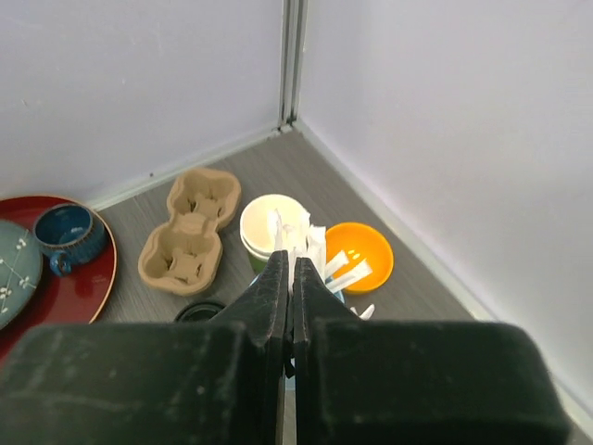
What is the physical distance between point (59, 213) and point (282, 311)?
55.9cm

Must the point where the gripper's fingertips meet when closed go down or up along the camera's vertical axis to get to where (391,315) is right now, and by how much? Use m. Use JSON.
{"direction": "down", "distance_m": 0.120}

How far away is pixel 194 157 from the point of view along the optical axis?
74.0cm

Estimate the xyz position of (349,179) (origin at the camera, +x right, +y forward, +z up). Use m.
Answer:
(0.099, 0.691, 0.081)

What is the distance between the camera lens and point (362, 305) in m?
0.542

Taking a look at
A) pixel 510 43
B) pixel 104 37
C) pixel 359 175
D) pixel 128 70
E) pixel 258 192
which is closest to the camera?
pixel 510 43

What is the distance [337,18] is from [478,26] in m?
0.244

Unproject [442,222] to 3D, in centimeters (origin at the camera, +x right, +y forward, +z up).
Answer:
(23.0, 57.6, -0.1)

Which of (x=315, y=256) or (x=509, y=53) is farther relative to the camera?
(x=509, y=53)

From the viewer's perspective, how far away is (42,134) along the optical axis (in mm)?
537

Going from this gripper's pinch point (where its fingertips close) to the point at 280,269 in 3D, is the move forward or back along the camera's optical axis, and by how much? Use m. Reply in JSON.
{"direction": "back", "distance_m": 0.026}

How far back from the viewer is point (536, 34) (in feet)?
1.163

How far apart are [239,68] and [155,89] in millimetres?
155

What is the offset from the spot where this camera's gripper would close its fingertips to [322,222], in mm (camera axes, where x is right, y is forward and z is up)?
(46, 473, 16)

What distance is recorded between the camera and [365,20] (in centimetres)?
52.6

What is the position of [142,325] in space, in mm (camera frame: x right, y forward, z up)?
(-15, 34, -10)

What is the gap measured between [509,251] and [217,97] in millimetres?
546

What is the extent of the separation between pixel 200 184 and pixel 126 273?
0.583 ft

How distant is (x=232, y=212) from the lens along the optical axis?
55.0cm

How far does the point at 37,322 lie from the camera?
48.9 cm

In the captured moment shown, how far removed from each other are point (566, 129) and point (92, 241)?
1.974ft

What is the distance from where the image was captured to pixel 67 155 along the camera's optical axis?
0.584 meters

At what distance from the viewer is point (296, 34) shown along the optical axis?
64.5cm

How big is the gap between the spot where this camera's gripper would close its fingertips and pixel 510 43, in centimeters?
38.2

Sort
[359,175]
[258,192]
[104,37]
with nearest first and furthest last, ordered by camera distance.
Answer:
[104,37] < [258,192] < [359,175]

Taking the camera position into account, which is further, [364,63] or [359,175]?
[359,175]
